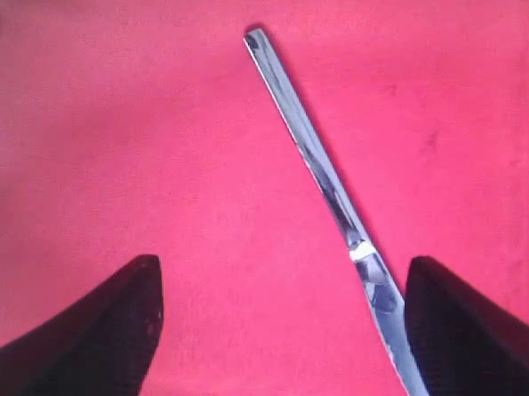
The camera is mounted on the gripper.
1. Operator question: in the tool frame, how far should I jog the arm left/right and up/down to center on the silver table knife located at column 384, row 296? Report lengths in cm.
right by 4.5 cm, down by 4.7 cm
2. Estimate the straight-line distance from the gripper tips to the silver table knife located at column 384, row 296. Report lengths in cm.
about 8.6 cm
